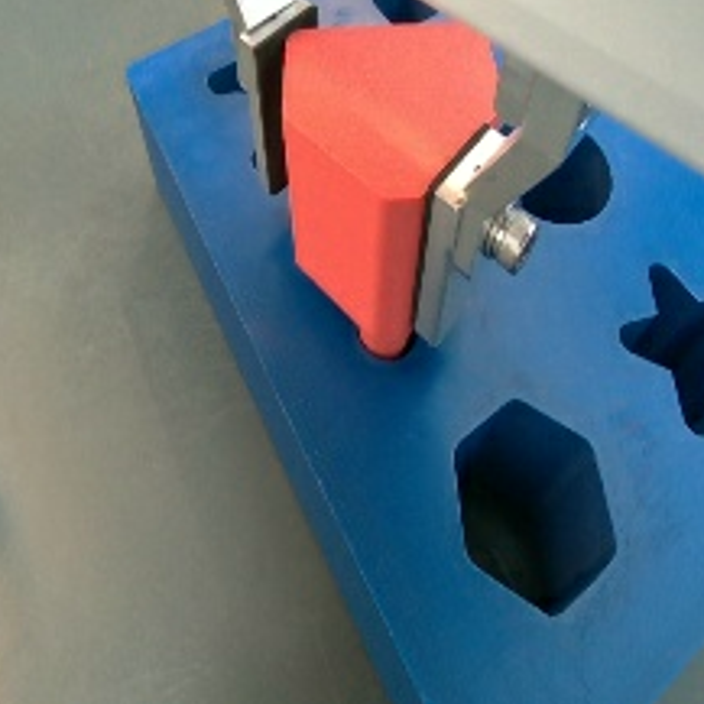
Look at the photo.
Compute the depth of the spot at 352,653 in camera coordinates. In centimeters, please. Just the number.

16.1

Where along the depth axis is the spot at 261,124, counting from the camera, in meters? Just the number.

0.141

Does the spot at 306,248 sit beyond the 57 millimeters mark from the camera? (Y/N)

Y

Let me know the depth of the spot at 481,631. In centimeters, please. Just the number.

11.9

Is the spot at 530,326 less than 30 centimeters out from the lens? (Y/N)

Y

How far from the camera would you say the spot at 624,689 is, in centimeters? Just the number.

11.6

